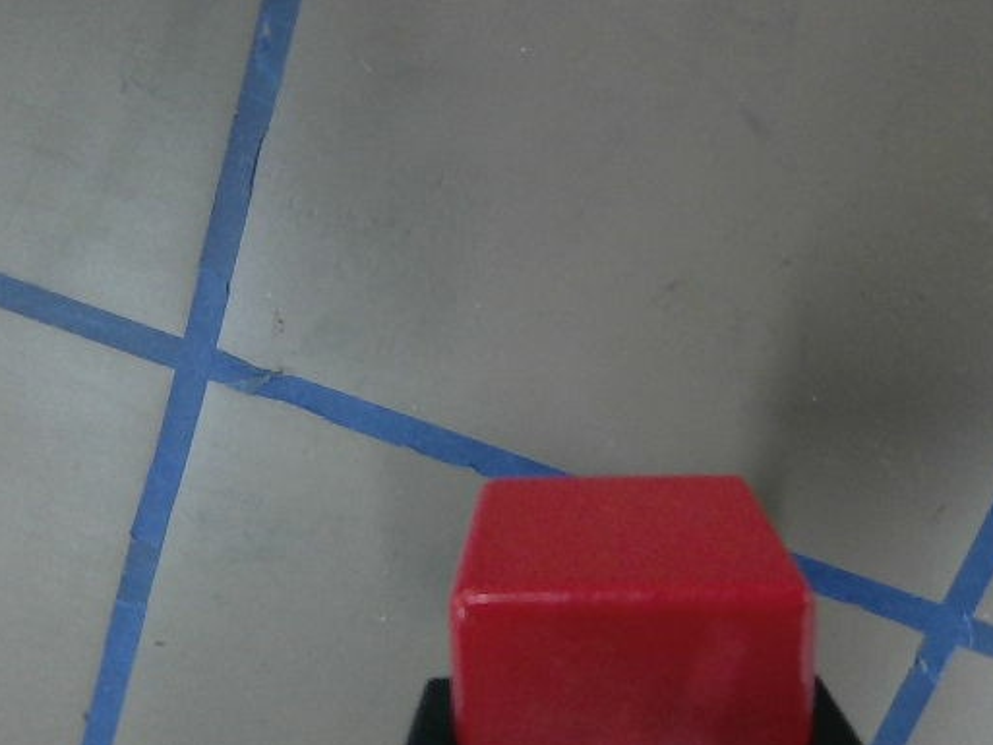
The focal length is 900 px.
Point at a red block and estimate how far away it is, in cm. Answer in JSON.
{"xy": [633, 612], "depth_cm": 12.1}
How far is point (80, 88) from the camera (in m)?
0.247
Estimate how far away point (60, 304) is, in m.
0.262
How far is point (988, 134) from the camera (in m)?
0.235
